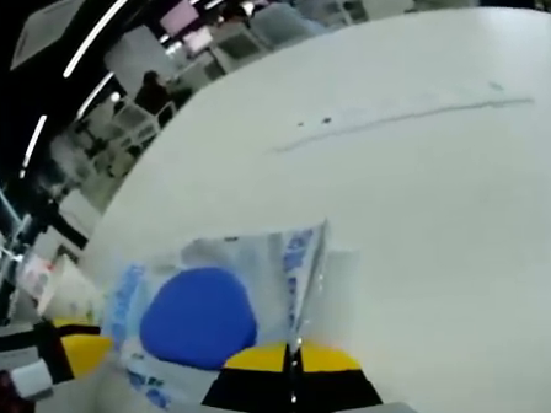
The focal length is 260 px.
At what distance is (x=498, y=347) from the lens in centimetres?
7.3

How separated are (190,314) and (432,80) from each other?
0.334 m

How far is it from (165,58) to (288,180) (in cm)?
524.8

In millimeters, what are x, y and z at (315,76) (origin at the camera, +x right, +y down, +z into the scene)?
(63, -215, 388)

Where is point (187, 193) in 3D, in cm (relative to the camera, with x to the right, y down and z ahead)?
(-11.1, -1.7, 31.7)

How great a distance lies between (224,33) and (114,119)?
186.3 centimetres

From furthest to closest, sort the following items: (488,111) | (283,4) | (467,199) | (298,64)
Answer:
(283,4) → (298,64) → (488,111) → (467,199)

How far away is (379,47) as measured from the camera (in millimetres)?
380

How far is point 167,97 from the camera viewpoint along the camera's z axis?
2600 millimetres

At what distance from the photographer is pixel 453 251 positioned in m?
0.118

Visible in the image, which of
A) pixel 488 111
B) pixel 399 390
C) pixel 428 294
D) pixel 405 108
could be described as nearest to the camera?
pixel 399 390

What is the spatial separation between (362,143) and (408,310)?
15.1 cm

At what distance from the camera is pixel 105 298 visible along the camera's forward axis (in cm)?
21.8

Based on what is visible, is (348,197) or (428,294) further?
(348,197)

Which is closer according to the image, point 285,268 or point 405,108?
point 285,268

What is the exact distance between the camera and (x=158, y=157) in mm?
519

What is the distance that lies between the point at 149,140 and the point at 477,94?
3.391 metres

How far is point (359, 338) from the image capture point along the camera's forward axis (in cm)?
11.5

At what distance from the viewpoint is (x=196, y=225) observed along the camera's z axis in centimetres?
25.7

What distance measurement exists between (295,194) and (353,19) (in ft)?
9.672

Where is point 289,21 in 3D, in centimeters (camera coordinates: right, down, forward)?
(8.5, -141.4, 161.7)

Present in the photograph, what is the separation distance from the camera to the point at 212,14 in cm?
275.3

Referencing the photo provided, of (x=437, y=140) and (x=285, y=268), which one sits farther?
(x=437, y=140)
